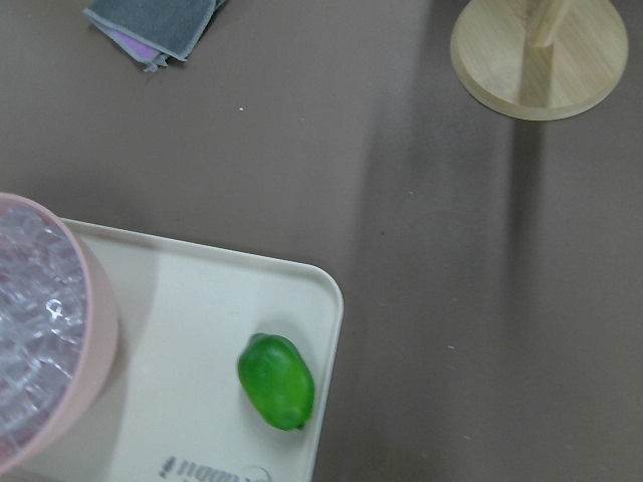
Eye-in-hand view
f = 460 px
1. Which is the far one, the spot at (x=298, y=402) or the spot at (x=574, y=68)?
the spot at (x=574, y=68)
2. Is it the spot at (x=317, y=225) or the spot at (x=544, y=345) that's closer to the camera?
the spot at (x=544, y=345)
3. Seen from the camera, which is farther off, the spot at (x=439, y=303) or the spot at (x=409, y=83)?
the spot at (x=409, y=83)
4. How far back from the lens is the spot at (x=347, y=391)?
36.1 centimeters
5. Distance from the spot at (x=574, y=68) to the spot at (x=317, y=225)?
26.0 centimeters
